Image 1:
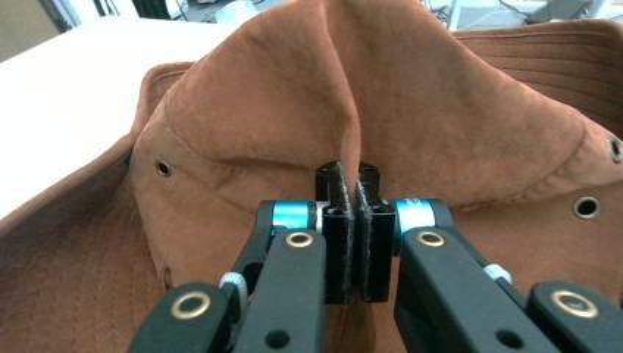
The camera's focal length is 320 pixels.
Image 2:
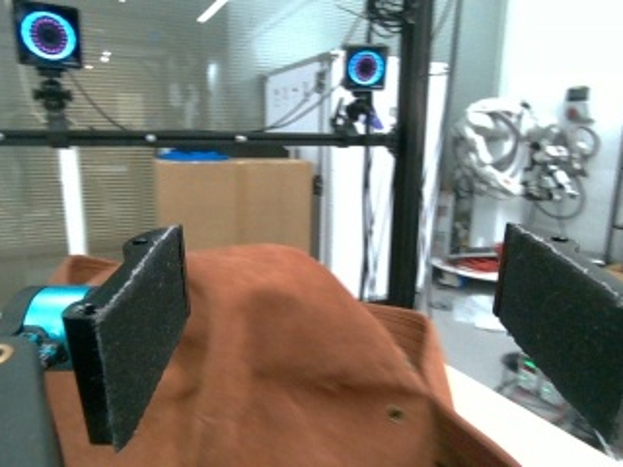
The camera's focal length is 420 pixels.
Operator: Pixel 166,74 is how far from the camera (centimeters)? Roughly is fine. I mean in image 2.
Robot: 220cm
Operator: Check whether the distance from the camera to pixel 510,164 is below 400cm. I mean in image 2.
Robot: Yes
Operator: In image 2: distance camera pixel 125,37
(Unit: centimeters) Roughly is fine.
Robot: 206cm
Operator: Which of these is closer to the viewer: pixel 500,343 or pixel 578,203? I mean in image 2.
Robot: Pixel 500,343
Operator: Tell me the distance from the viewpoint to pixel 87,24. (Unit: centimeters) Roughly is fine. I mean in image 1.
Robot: 50cm
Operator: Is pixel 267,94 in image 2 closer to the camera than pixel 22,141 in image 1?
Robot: No
